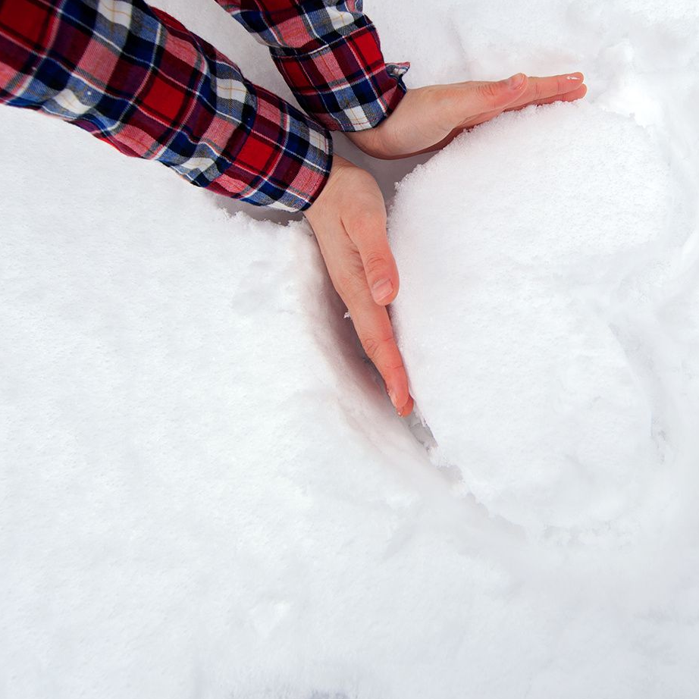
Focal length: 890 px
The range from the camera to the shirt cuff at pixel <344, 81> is 59.9 cm.
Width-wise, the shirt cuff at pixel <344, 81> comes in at 8.9 cm.
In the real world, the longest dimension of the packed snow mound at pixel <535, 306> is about 28.8 cm.
